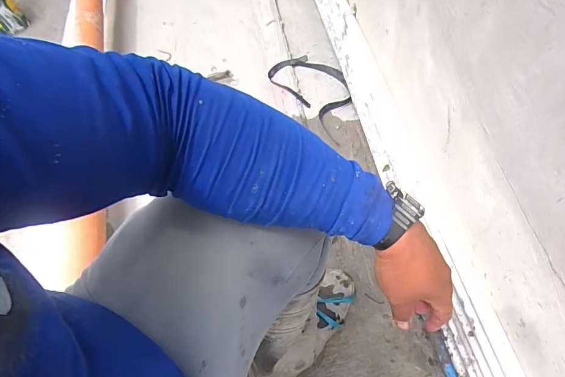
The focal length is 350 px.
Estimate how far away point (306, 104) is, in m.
1.095
